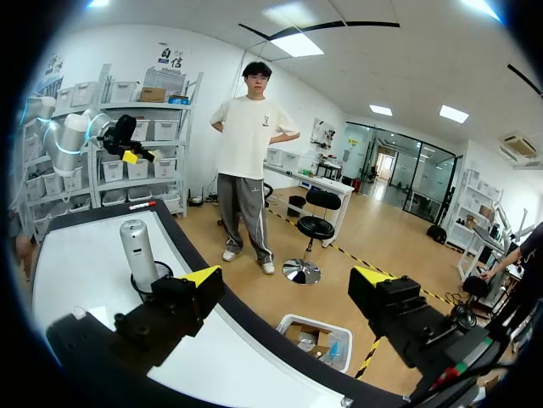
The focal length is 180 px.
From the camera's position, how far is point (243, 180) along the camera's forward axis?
1284 millimetres

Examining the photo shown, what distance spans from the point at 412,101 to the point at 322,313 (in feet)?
13.694

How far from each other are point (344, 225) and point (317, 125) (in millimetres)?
2908

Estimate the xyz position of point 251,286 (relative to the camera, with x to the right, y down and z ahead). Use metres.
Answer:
(-0.256, 0.675, 1.348)

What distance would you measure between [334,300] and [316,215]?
1584mm

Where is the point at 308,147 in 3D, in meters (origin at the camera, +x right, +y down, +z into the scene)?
(0.666, -1.480, 4.429)

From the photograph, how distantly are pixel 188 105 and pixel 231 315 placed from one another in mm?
1943

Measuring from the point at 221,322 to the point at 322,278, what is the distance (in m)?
1.486

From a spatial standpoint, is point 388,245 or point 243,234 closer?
point 243,234

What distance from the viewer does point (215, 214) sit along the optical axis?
7.716ft

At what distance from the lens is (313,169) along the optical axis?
2.313m

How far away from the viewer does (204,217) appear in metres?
2.215

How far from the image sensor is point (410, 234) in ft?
10.062

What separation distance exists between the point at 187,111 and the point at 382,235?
136.66 inches

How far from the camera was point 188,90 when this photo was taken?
1.822 meters

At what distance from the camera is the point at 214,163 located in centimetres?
263.6

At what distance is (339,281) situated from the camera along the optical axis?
5.156 ft

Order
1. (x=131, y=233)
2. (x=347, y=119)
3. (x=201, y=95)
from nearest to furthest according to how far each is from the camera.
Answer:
1. (x=131, y=233)
2. (x=201, y=95)
3. (x=347, y=119)

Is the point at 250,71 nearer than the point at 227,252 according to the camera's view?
Yes

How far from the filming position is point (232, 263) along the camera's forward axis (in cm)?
155.8

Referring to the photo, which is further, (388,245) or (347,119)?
(347,119)

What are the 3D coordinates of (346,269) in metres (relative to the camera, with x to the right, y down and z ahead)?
(0.698, 0.708, 1.773)

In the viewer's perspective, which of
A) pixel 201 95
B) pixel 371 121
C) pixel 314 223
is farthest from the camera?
pixel 371 121
